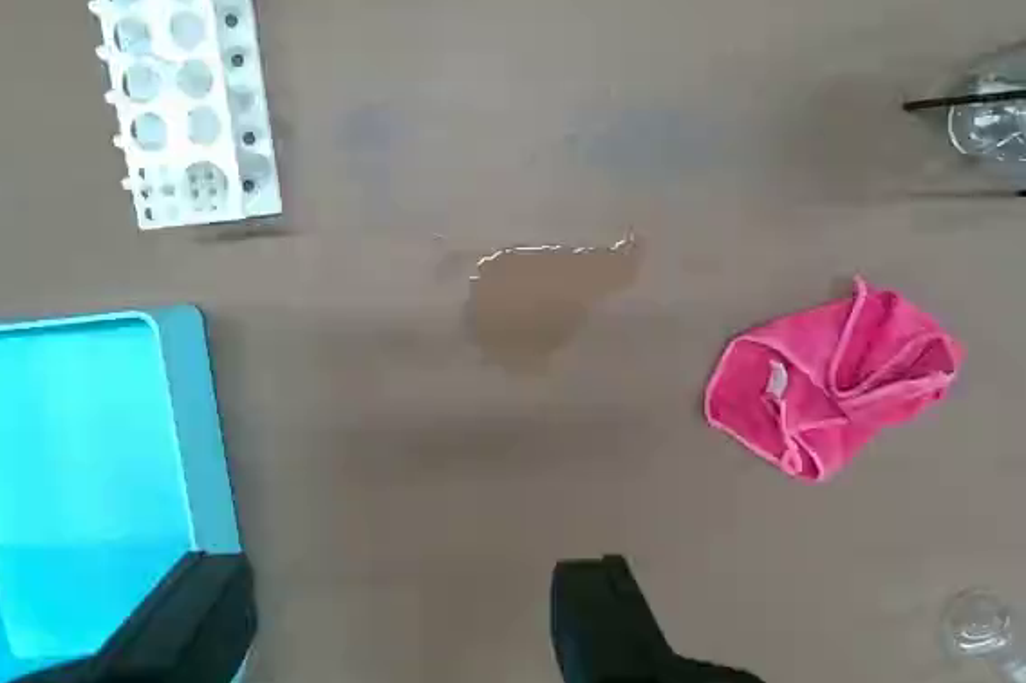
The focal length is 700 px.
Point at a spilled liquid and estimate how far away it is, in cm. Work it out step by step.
Position in the image: (548, 288)
Opposite edges: (548, 246), (559, 347)
Size in the image = √((559 - 548)² + (347 - 246)²) = 102 px
True size ≈ 7.9 cm
Distance from the camera = focal length × true size / size in the image = 700 × 7.9 / 102 = 54.2 cm
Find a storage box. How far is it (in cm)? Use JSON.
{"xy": [42, 486], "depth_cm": 58.4}
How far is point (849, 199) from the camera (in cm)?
52.6
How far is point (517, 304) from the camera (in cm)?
54.6
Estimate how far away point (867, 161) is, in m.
0.52
